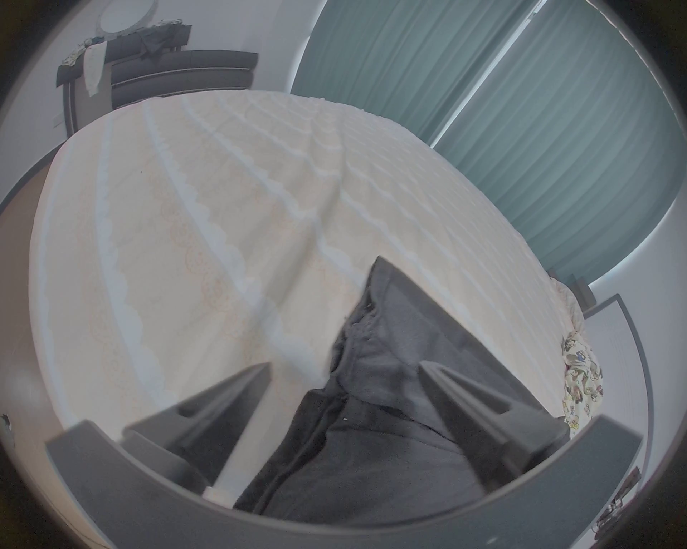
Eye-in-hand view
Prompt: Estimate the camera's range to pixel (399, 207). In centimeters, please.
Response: 25.5 cm from the camera.

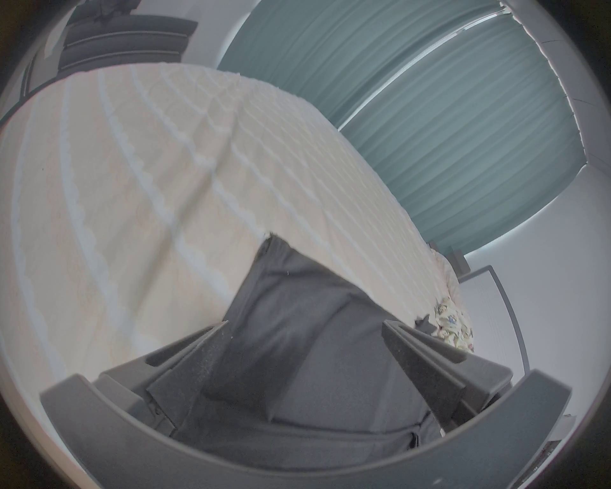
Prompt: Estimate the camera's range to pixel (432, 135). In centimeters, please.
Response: 95.7 cm from the camera.

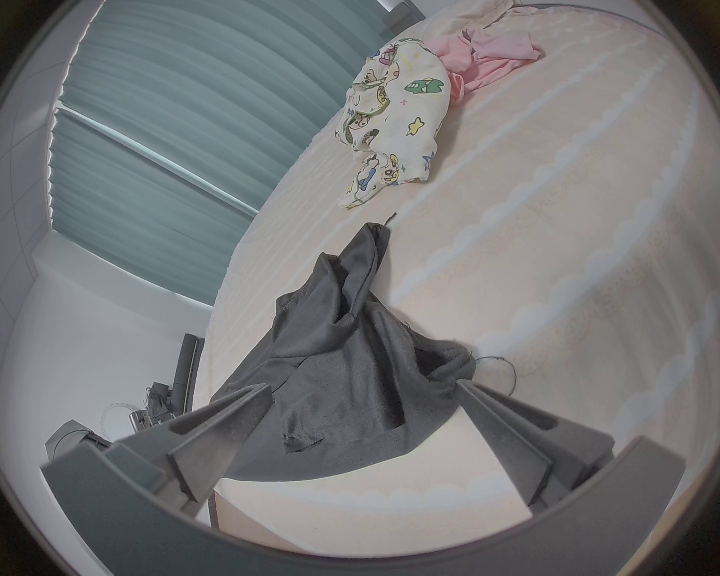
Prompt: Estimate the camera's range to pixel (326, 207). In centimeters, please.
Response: 35.6 cm from the camera.

